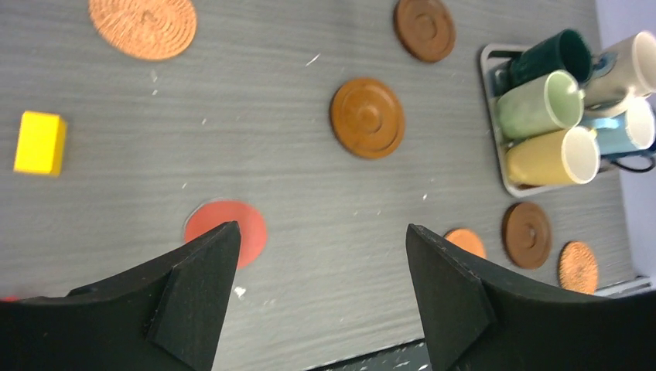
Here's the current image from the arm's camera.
Tell me whether pixel [227, 244] is closer to the camera than pixel [15, 170].
[A] No
[B] Yes
B
Which object, pixel [568, 262] or pixel [55, 52], has more distance to the camera?
[A] pixel [55, 52]
[B] pixel [568, 262]
B
Is pixel [426, 90] more in the foreground than pixel [56, 77]?
[A] Yes
[B] No
B
Find out if pixel [179, 190] is farther than 76 centimetres from the camera
[A] No
[B] Yes
A
